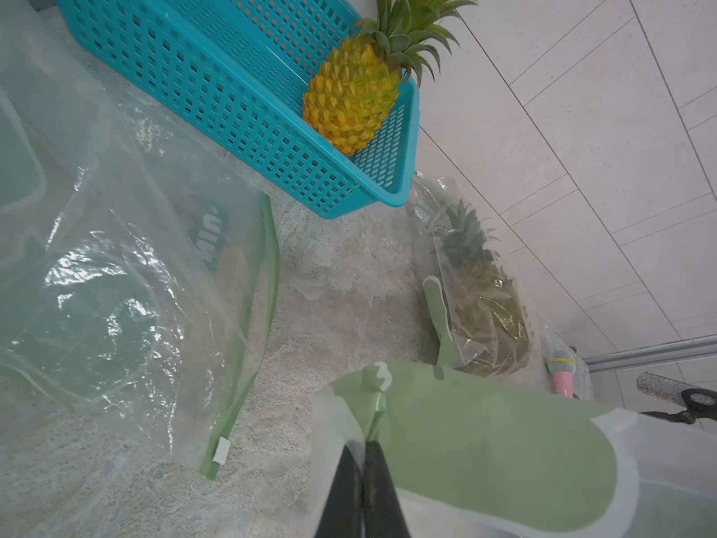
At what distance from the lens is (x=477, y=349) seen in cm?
32.9

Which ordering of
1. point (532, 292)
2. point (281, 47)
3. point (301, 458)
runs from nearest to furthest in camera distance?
1. point (301, 458)
2. point (281, 47)
3. point (532, 292)

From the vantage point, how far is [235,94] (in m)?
0.253

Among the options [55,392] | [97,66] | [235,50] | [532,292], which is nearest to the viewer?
[55,392]

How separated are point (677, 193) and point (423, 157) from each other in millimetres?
397

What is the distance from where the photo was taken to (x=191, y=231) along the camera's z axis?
26.4cm

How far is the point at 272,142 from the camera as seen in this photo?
288 mm

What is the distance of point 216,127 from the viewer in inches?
11.50

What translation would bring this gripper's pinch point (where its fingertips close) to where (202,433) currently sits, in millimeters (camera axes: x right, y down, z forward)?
(-113, 56, 120)

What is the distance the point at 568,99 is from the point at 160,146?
19.79 inches

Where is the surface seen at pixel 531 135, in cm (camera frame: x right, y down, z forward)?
(26.5, -19.1, 46.1)

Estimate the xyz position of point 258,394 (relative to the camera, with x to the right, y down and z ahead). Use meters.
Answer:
(-0.083, 0.098, 0.248)

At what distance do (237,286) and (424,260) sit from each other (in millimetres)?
274

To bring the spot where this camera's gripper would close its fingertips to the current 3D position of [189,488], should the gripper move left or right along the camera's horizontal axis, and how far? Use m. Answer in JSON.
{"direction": "left", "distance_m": 0.117}

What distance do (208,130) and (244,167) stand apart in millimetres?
43

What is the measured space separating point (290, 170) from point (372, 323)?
180 millimetres

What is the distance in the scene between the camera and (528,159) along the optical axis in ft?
1.595

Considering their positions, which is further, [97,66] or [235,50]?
[235,50]

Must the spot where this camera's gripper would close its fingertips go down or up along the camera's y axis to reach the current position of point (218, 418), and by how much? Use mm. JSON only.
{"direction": "down", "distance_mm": 49}

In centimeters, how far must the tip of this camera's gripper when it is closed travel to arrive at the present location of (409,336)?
29.6

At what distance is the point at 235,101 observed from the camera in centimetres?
26.0

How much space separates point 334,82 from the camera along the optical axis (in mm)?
348

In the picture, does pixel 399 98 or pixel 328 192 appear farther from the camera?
pixel 399 98

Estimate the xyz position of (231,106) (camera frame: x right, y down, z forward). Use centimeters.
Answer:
(-10.9, -13.0, 26.6)

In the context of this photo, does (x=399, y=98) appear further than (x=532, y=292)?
No

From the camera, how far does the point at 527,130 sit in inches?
18.04

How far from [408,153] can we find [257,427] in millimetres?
299
